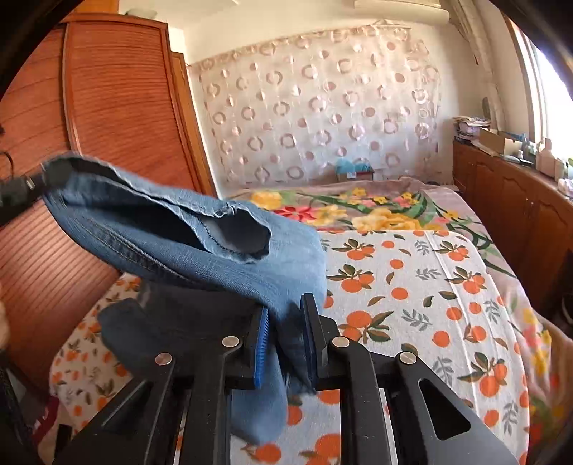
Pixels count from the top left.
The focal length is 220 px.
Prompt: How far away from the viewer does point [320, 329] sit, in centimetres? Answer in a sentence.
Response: Along the camera's viewing axis, point [320, 329] is 8.4cm out.

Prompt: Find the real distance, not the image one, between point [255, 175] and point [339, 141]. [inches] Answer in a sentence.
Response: Measured in 3D, the distance from point [255, 175] to point [339, 141] is 34.0in.

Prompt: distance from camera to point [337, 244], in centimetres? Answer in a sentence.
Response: The range from the camera to point [337, 244] is 36.6cm.

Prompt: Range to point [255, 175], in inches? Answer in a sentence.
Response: Point [255, 175] is at a depth of 82.6in.

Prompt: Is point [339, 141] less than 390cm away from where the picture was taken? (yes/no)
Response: yes

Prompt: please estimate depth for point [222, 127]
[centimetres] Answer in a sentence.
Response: Relative to the camera, point [222, 127] sits at a depth of 188.1cm.

